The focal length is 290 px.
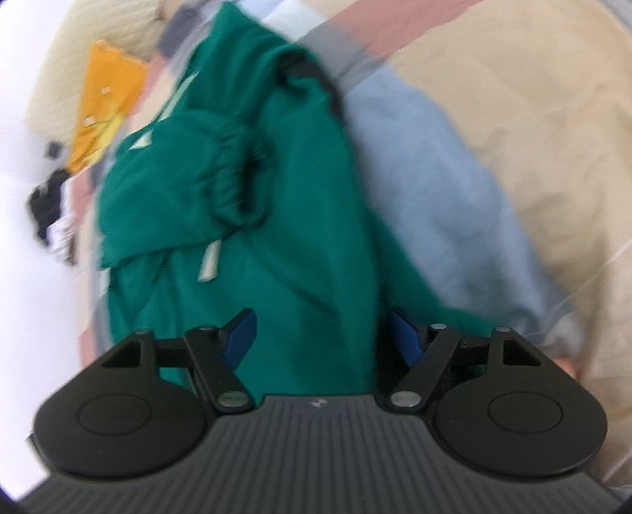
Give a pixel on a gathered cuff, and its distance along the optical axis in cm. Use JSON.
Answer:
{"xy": [237, 178], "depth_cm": 25.1}

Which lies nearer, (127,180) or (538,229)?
(538,229)

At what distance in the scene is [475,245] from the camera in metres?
0.153

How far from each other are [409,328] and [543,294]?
0.297 ft

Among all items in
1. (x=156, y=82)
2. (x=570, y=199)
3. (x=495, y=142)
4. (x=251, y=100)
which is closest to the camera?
(x=570, y=199)

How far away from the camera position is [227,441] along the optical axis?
43 mm

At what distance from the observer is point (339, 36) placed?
0.925 ft

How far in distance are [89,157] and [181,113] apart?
953 millimetres

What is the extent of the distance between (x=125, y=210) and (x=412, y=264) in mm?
338

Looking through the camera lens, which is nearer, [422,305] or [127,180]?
[422,305]

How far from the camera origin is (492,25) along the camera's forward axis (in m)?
0.169

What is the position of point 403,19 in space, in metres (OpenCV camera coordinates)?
(0.084, -0.235, 0.231)

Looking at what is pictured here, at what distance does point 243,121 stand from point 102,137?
939 millimetres

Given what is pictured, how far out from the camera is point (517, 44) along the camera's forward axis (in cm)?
15.4

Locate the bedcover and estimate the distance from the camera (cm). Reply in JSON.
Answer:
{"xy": [455, 190], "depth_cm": 16.7}

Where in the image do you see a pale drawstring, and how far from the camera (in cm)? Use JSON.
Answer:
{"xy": [209, 263], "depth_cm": 26.3}

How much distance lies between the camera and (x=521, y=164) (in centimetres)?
14.3

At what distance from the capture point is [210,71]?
0.287 m

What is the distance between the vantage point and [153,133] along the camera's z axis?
12.26 inches

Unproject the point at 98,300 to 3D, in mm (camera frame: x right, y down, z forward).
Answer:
(-549, 137, 552)
